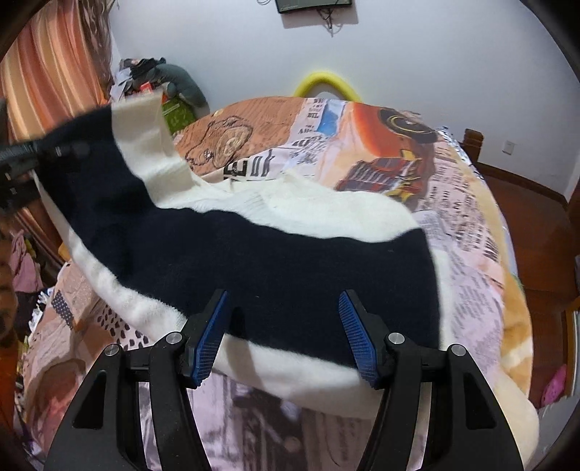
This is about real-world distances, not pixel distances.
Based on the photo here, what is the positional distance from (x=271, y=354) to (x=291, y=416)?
6.7 cm

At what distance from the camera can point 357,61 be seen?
87.8 centimetres

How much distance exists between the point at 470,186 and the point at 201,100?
1680 mm

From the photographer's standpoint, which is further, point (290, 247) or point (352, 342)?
point (290, 247)

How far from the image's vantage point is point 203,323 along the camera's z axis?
0.278 feet

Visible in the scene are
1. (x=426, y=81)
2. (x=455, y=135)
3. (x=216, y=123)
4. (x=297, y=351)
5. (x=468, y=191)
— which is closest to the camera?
(x=297, y=351)

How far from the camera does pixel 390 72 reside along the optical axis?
85.3cm

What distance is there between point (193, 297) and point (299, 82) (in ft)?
4.538

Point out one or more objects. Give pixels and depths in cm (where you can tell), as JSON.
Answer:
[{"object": "orange curtain", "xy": [47, 73]}, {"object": "printed bed cover", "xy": [453, 203], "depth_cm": 21.3}, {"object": "yellow hoop", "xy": [328, 79]}]

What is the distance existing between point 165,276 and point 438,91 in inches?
56.85

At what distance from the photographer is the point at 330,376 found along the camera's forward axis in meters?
0.102

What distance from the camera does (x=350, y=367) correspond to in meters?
0.102

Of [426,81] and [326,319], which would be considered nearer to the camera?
[326,319]

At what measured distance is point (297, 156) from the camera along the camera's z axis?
32.6 centimetres

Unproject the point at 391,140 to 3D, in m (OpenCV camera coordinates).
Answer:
(0.226, -0.209, 0.389)

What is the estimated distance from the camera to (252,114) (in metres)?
0.561

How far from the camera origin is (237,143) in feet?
1.640

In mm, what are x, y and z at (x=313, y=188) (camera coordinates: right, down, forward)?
(35, -60, 249)
